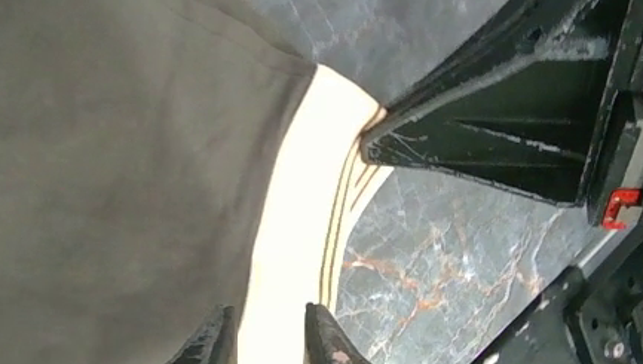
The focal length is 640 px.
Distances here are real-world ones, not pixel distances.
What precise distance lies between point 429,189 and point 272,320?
0.322ft

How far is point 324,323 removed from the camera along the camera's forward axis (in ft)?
0.425

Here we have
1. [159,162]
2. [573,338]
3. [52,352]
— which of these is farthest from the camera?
[573,338]

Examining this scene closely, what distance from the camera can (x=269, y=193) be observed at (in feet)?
0.790

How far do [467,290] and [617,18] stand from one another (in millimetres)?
157

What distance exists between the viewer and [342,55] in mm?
267

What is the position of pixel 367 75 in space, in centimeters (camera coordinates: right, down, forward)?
(1.8, -4.4, 27.3)

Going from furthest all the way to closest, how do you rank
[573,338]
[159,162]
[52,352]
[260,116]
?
[573,338] → [260,116] → [159,162] → [52,352]

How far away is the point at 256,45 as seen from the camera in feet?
0.797

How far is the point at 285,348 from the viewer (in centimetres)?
24.2

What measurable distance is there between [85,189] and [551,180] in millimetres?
158

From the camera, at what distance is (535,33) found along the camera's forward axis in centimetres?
19.6

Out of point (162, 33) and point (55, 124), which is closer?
point (55, 124)

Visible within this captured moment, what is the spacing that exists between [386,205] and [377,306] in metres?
0.043

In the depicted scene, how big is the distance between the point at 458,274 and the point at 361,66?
106 millimetres

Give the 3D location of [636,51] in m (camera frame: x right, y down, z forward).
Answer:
(0.084, -0.035, 0.181)

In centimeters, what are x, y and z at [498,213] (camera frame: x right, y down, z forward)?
(8.5, 1.6, 31.8)

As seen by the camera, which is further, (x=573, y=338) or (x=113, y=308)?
(x=573, y=338)

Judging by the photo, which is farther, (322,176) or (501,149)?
(322,176)

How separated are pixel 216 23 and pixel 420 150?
0.088 metres

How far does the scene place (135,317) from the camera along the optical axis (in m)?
0.209

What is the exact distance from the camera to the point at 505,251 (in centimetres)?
32.0

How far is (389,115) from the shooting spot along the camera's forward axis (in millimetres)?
242
